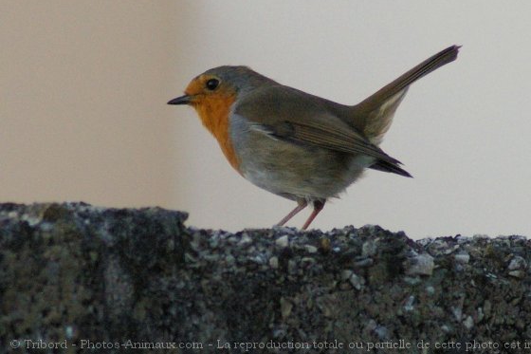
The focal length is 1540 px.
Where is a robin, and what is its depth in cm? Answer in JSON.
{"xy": [299, 131], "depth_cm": 61.9}
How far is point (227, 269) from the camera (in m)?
0.378
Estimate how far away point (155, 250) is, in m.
0.371
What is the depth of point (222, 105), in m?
0.649
